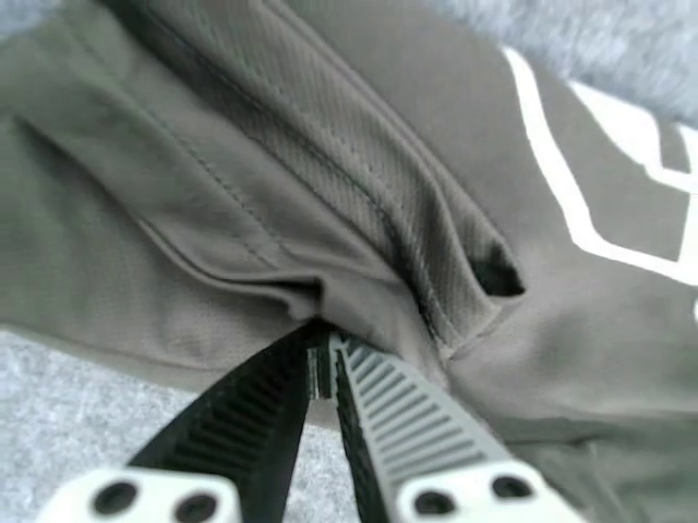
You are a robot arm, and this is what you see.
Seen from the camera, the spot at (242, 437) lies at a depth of 8.9 cm.
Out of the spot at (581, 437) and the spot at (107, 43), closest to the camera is the spot at (107, 43).
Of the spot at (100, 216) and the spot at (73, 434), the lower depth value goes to the spot at (100, 216).
